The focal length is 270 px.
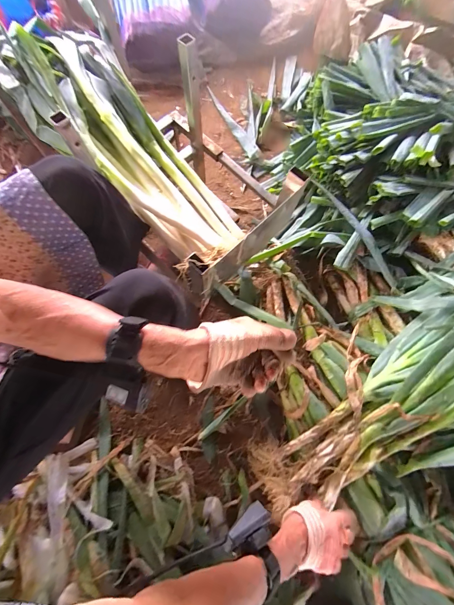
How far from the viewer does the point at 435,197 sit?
69.0 cm

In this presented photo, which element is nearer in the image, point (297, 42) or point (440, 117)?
point (440, 117)

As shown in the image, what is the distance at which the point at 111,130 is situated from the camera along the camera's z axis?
59.3 centimetres

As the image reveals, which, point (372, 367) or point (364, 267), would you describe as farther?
point (364, 267)

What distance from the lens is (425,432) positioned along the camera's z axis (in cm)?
52.9

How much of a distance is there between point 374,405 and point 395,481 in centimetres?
14.0

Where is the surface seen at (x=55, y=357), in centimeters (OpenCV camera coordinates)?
(-19.8, 6.3, 30.8)

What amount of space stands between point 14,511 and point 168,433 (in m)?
0.349

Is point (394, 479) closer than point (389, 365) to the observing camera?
Yes

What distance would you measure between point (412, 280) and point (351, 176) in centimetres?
32.8

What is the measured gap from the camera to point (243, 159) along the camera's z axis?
936 millimetres

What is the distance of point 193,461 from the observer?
2.202 feet

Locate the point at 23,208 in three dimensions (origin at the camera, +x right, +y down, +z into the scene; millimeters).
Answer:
(-285, -133, 369)

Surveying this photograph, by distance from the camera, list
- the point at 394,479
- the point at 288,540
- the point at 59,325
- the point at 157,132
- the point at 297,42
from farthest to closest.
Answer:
the point at 297,42 → the point at 157,132 → the point at 394,479 → the point at 288,540 → the point at 59,325

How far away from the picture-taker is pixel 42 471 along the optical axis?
0.627m

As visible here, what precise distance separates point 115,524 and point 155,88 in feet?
4.427

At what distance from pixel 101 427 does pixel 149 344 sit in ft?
1.794

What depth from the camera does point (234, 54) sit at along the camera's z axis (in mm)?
1107

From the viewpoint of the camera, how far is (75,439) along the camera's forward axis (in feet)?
2.177

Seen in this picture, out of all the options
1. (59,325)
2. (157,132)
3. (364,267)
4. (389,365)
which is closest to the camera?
(59,325)

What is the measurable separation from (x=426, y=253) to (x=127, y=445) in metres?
0.941

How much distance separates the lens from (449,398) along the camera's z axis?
1.749ft

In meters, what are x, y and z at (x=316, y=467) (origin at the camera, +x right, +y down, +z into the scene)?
(0.176, 0.324, 0.532)
